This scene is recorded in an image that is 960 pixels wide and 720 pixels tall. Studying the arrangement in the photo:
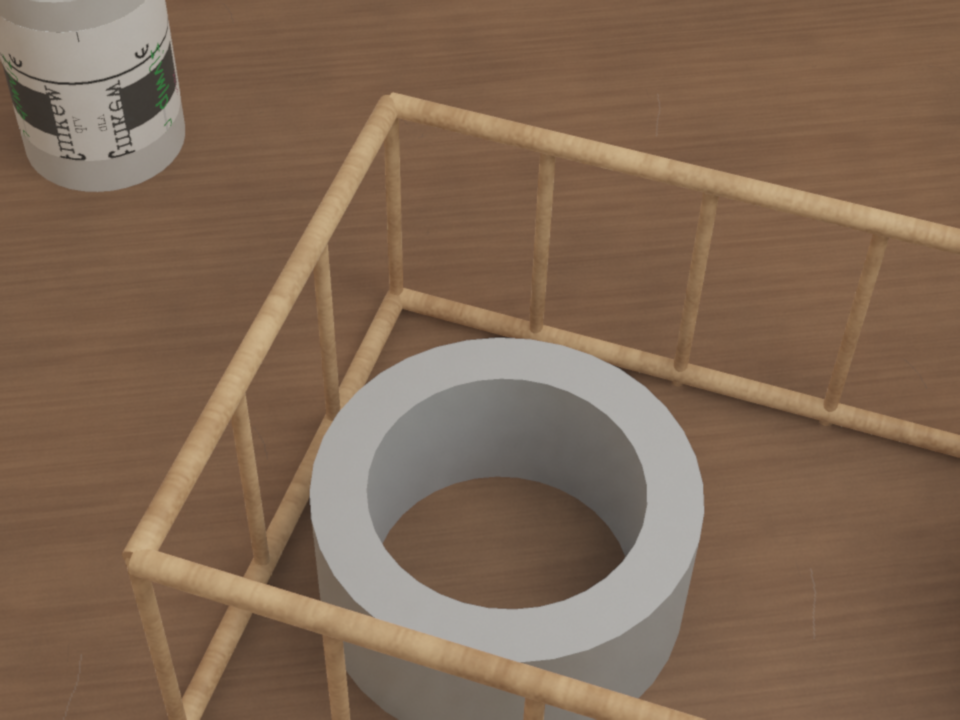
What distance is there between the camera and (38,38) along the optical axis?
52.6 centimetres

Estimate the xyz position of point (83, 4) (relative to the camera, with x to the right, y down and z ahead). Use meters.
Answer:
(-0.126, -0.113, 0.517)

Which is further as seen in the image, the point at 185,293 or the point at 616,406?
the point at 185,293

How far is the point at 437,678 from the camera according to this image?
1.379 feet

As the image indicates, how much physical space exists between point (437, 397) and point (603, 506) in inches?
2.52

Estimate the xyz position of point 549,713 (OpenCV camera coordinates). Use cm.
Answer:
(1.8, 9.3, 43.1)

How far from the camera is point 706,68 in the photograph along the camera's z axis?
24.68 inches

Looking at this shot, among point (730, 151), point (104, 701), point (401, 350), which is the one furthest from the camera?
point (730, 151)

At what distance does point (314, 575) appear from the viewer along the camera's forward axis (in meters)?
0.479

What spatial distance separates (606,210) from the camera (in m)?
0.577

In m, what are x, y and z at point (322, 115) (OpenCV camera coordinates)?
(-0.059, -0.091, 0.606)

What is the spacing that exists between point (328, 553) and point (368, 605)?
0.75 inches

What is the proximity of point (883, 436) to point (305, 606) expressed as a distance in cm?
22.2

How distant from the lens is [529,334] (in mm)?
531

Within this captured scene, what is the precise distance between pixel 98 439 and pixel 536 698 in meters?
0.208

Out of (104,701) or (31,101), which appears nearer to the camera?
(104,701)

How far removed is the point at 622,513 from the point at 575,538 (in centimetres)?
1.9

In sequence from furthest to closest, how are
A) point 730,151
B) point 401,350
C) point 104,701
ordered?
point 730,151 → point 401,350 → point 104,701

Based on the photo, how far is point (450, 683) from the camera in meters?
0.420

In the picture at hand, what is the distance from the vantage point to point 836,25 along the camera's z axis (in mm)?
645

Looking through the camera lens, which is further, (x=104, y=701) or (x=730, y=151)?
(x=730, y=151)

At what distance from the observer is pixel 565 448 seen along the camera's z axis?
1.585 feet

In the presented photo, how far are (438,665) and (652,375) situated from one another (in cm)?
18.9
